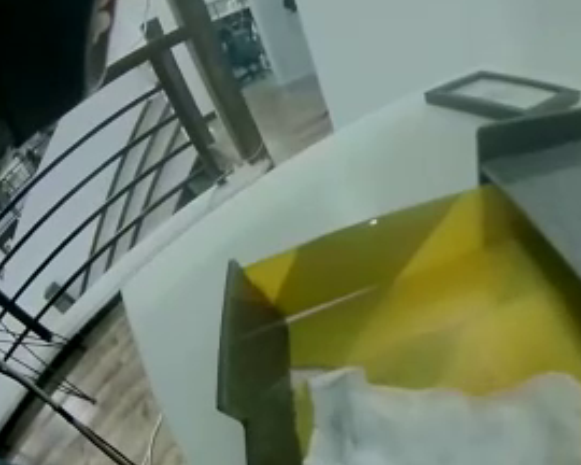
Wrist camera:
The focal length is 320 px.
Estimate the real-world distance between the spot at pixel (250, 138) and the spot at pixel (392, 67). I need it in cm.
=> Just about 134.0 centimetres.
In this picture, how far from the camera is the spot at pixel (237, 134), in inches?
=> 75.8 inches or so.
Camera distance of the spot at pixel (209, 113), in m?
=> It's roughly 3.103 metres from the lens.
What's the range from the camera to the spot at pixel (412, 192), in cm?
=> The depth is 24.9 centimetres.
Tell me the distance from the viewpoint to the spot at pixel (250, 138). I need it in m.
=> Maybe 1.946 metres.
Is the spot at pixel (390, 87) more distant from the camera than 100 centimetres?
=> no
